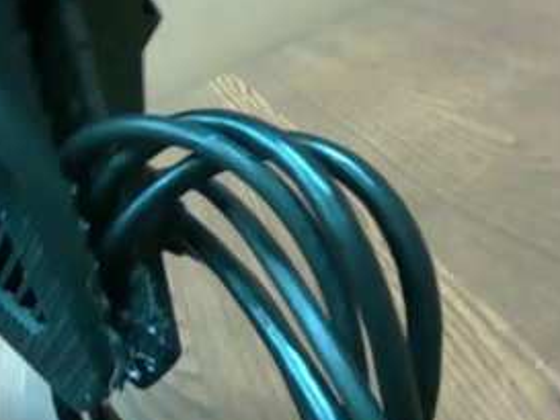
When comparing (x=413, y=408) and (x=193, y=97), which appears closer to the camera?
(x=413, y=408)

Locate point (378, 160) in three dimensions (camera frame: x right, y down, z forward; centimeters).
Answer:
(8.1, -4.0, 56.2)

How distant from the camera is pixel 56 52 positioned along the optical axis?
4.79 inches

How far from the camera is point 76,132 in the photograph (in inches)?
4.75

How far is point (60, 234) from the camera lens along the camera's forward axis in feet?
0.350

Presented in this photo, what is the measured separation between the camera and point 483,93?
0.604 m

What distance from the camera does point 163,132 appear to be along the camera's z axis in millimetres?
106

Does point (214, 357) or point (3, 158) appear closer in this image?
point (3, 158)

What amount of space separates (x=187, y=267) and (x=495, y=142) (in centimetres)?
25.7

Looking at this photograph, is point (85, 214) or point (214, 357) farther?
point (214, 357)

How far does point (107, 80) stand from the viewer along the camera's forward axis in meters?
0.123

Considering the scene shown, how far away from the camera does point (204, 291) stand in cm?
48.0

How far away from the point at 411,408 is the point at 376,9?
2.947 feet

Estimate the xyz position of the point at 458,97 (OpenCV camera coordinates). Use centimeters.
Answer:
(16.0, -10.0, 61.5)

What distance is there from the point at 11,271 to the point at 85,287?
0.70 inches

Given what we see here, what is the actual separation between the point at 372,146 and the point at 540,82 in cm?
15.2

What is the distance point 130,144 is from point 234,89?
2.434ft

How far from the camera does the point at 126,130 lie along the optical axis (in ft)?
0.360

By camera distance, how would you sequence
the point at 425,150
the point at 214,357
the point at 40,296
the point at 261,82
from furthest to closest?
the point at 261,82, the point at 425,150, the point at 214,357, the point at 40,296

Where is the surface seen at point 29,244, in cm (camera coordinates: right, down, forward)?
(-4.1, 0.6, 10.6)

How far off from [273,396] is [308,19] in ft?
2.216

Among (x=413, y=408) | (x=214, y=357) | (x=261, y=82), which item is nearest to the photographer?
(x=413, y=408)

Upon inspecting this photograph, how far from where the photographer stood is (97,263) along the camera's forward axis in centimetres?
11.2
